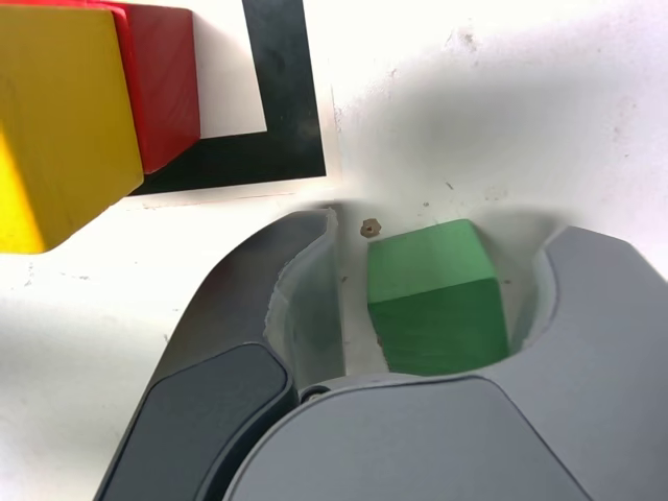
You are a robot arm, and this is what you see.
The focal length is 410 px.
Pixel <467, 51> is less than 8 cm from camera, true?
No.
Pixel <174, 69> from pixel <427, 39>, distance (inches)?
3.0 in.
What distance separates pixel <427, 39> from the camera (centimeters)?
12.3 cm.
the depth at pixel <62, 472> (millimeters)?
253 mm.
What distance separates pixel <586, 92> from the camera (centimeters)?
12.7 cm.
